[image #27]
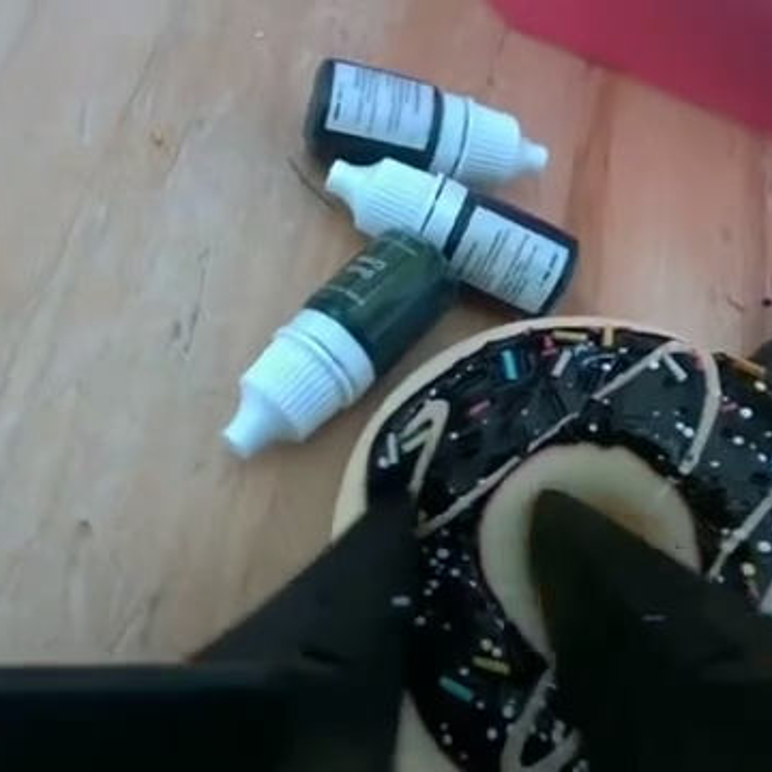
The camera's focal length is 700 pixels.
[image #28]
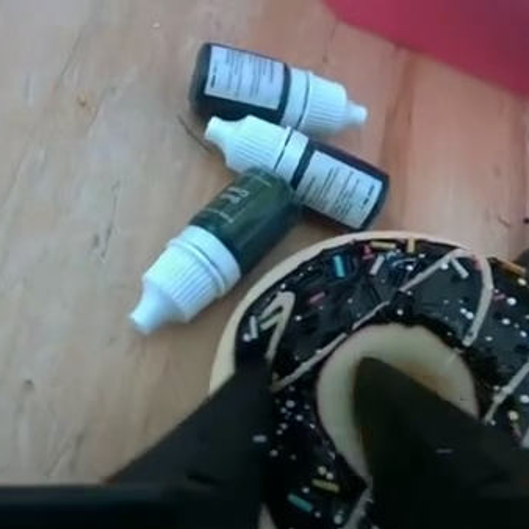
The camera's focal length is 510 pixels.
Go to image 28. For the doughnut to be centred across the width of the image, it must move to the left.
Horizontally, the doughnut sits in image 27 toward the right.
